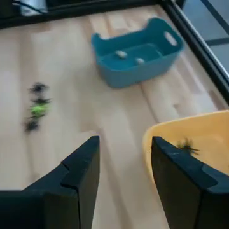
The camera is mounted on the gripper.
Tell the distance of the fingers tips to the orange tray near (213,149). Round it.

10 inches

